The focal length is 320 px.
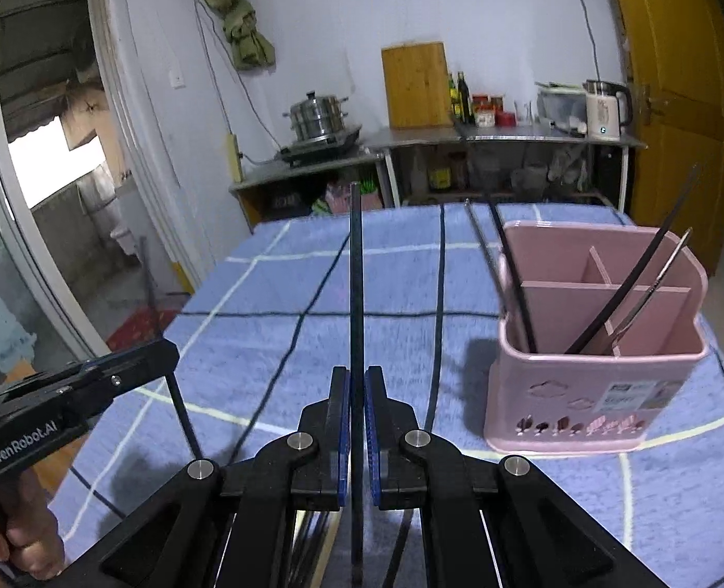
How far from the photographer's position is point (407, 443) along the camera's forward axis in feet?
0.250

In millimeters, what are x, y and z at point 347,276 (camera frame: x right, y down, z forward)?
(-20, -25, 447)

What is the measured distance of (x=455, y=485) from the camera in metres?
0.061

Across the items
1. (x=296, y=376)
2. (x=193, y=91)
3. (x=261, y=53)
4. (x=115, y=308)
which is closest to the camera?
(x=296, y=376)

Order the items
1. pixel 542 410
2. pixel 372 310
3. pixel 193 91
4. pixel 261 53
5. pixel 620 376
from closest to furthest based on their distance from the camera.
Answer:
1. pixel 620 376
2. pixel 542 410
3. pixel 372 310
4. pixel 193 91
5. pixel 261 53

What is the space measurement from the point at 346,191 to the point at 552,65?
1.219 metres

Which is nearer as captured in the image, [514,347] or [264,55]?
[514,347]

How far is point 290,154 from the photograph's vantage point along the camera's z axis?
1.239 metres

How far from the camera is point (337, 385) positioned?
0.104 meters

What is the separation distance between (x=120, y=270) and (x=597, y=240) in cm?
389.7

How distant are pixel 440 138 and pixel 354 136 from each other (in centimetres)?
43.0

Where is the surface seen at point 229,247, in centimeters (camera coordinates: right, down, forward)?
(-61.6, -21.8, 139.7)

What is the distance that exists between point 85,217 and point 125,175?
1.201 m

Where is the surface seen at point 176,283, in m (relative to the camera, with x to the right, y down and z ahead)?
(-1.170, -0.072, 1.780)

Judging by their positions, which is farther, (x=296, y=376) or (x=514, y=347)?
(x=296, y=376)

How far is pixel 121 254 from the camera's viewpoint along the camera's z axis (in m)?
2.823

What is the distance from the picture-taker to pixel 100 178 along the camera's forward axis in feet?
7.269

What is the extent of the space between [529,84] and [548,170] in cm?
44.2

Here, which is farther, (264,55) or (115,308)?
(115,308)

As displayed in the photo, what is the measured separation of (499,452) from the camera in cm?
20.4

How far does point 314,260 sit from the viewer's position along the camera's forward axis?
19.81 inches

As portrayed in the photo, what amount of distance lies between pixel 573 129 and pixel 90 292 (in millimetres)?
4223

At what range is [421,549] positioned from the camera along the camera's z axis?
6.25 inches
